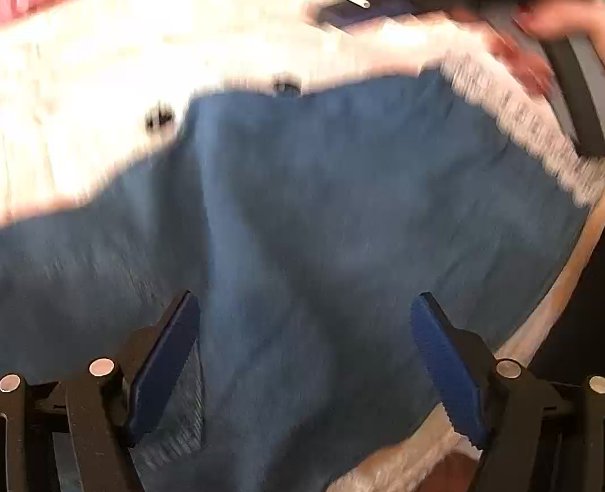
How far into the scene is the surface at [293, 465], counting from the camera? A rough figure will do. Say it as you would aloud. -> Eleven centimetres
Along the viewing direction, how far away is the surface at [223, 474]? A rough figure will do. Say it as you would aloud. -> Eleven centimetres
Taking depth into account, what's the distance between the surface at [293, 465] and the surface at [219, 355]? A rough figure will do. Say it as you would aloud. -> Five centimetres
How far from the camera would you say the surface at [54, 115] is? A rough figure will do. Say it as you would aloud. -> Twenty-three centimetres
What's the depth of the surface at [219, 355] in this frame? A rough figure will do. Say it as you would aloud. -> Thirteen centimetres
